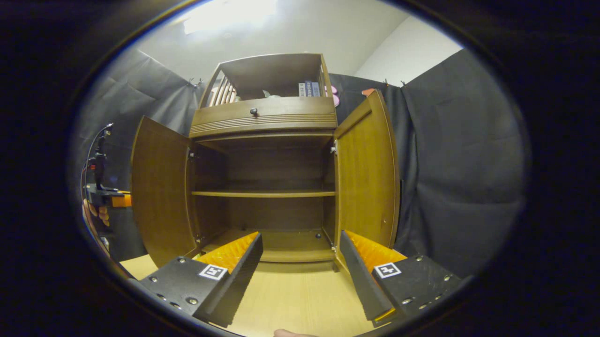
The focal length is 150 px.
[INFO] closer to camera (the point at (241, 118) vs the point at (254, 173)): point at (241, 118)
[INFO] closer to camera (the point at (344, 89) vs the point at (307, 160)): point at (307, 160)
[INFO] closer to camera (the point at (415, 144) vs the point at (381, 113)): point at (381, 113)
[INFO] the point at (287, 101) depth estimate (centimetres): 49.1
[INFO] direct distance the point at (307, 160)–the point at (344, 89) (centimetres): 74.6
